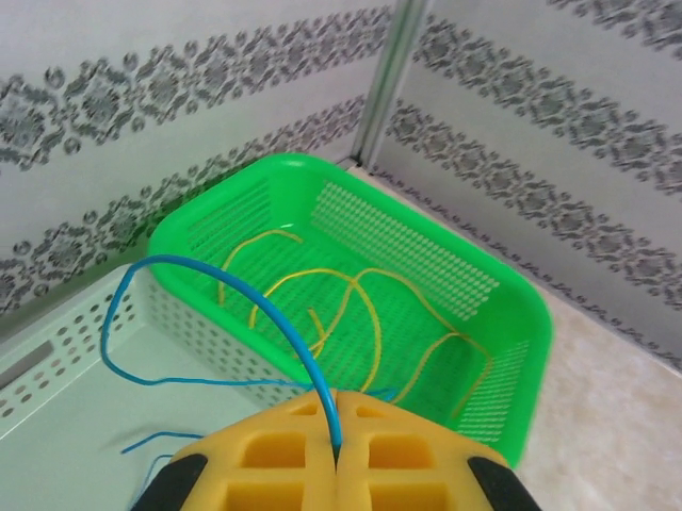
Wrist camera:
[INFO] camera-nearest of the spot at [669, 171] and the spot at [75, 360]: the spot at [75, 360]
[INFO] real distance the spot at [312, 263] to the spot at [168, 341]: 19.6 centimetres
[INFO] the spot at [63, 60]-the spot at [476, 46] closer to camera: the spot at [63, 60]
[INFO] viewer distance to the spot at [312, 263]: 53.4 centimetres
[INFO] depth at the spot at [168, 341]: 41.8 centimetres
